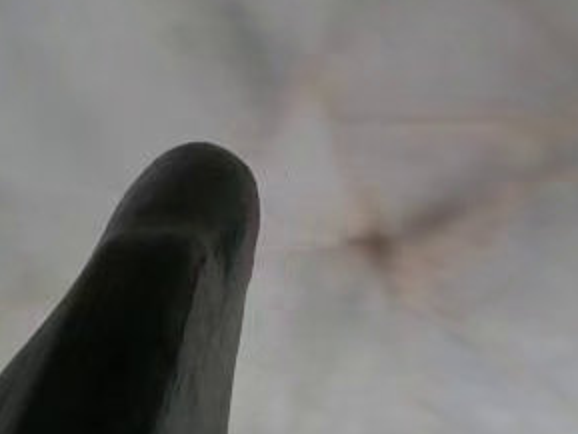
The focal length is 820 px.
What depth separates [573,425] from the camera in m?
0.588

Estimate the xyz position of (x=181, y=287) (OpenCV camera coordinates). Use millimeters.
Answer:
(-9, 6, 73)

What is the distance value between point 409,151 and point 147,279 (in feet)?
1.741

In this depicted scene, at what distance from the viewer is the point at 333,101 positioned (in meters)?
0.601

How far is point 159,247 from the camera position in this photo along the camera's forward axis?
7.6 cm

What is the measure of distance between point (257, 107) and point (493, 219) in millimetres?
195

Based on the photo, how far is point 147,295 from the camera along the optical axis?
0.232 feet

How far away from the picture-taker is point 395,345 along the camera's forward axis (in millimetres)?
619

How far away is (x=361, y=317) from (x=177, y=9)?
10.94 inches

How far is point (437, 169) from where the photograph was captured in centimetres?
58.7

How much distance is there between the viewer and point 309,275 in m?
0.631

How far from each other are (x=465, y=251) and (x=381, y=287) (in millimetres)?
69

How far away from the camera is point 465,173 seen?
582mm

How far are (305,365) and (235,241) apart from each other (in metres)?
0.562

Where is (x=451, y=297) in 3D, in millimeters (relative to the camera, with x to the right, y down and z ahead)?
(119, 59, 600)

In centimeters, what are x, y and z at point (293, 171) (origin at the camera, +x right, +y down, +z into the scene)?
(0.3, -3.4, 62.0)

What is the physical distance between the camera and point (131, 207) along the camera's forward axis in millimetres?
89
